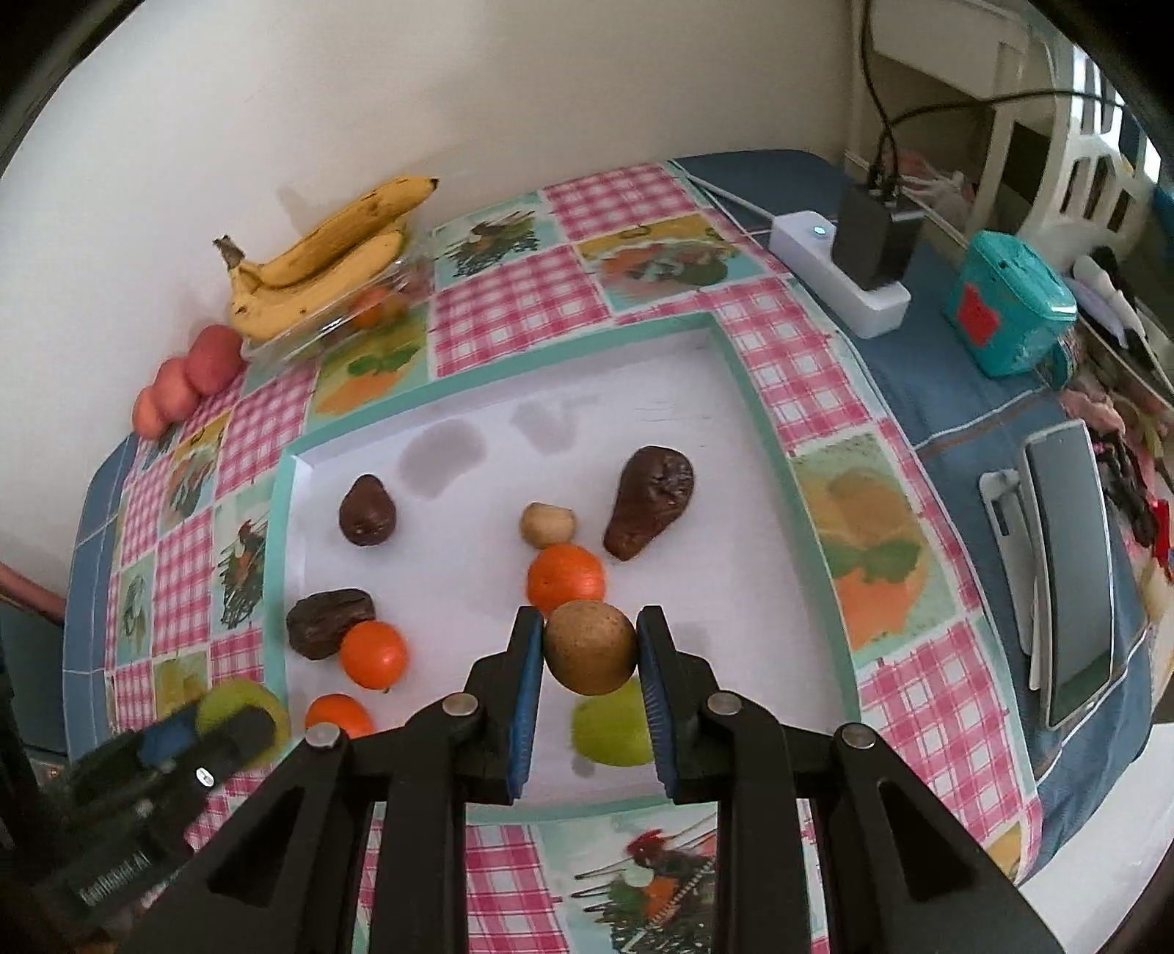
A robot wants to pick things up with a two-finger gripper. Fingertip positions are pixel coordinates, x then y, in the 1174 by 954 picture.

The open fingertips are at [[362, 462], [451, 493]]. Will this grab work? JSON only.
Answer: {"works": false, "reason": "slips"}

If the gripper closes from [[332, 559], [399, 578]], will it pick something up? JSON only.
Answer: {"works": false, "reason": "slips"}

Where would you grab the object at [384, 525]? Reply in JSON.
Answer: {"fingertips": [[342, 555], [420, 494]]}

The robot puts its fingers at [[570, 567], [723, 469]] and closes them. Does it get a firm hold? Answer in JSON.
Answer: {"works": true}

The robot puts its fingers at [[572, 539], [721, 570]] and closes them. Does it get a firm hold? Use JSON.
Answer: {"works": false, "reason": "slips"}

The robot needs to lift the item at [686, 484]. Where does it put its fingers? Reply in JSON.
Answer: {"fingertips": [[597, 503], [707, 531]]}

